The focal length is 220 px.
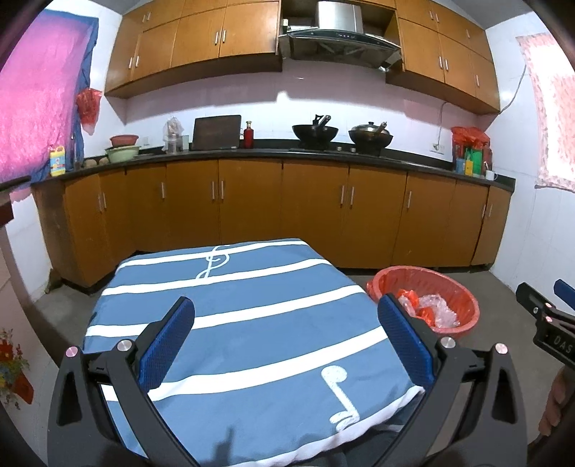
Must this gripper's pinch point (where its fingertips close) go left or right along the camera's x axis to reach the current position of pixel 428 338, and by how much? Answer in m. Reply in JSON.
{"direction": "right", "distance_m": 0.055}

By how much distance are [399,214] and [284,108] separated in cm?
118.2

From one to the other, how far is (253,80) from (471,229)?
208.1cm

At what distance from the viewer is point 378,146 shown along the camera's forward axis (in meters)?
1.329

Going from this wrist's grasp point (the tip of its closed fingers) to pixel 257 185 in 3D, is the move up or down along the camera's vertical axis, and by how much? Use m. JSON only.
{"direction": "up", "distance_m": 0.312}

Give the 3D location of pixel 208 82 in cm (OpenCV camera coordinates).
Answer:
(-68.4, -131.5, 151.4)

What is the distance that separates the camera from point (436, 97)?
138.3 cm

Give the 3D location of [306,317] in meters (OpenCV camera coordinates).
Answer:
(0.033, 0.146, 0.363)

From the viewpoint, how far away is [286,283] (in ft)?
1.516

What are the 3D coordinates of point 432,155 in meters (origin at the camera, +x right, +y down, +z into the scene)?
(1.306, -0.702, 1.591)

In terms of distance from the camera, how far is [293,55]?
1.328 metres

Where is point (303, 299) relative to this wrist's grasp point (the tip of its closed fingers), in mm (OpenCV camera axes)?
(32, 92, 284)

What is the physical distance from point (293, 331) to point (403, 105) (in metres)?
1.964

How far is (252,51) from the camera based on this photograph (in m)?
1.107

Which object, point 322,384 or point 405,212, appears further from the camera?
point 405,212

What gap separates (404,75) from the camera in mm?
1178

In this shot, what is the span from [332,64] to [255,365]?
200.3 centimetres

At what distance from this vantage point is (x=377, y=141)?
1297 millimetres

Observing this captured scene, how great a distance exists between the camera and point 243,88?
5.031ft

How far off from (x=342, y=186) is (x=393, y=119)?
3.117 ft

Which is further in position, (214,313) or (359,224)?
(359,224)

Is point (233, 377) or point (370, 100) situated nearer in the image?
point (233, 377)

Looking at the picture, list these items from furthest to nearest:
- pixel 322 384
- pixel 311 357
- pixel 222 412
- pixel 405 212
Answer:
1. pixel 405 212
2. pixel 311 357
3. pixel 322 384
4. pixel 222 412

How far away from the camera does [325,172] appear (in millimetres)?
1203

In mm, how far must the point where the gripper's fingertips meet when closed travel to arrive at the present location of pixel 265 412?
186

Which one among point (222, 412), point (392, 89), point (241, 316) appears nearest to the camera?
point (222, 412)

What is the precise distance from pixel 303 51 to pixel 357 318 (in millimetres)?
1769
